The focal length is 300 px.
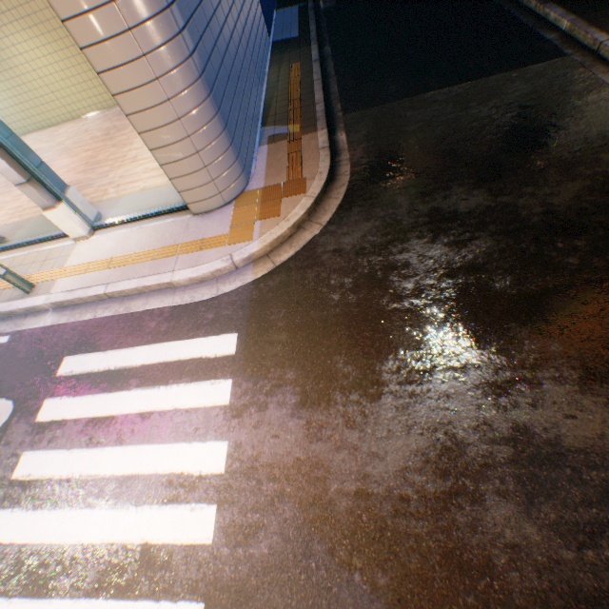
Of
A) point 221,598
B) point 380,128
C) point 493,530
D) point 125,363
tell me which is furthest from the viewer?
point 380,128

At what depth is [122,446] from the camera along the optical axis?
4.05 meters

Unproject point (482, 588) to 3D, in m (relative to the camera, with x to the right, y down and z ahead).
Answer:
(1.50, 2.39, 2.56)

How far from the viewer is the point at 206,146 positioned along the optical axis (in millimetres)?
5246

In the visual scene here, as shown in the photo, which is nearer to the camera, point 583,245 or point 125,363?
point 583,245

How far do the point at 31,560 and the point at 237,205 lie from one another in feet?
19.3

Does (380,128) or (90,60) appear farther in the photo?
(380,128)

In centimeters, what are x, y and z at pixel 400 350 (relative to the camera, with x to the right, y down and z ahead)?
(121, 58, 386)

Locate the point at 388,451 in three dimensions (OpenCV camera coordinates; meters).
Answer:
(0.91, 1.58, 3.28)

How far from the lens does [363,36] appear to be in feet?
32.6

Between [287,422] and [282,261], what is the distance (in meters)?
2.66

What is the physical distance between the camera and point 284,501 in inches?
128

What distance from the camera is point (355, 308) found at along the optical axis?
171 inches

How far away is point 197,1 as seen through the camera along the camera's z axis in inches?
199

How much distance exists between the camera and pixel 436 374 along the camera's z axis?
11.8ft

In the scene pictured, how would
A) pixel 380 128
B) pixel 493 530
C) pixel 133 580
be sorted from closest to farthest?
pixel 493 530 → pixel 133 580 → pixel 380 128

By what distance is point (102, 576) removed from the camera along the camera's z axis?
10.8 ft

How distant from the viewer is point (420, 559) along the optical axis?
9.03 feet

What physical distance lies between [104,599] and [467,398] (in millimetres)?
4392

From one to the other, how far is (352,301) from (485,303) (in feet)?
5.63

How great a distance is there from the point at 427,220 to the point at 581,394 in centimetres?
304

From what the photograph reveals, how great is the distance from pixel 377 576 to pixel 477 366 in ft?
7.64

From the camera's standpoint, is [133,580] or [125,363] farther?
[125,363]
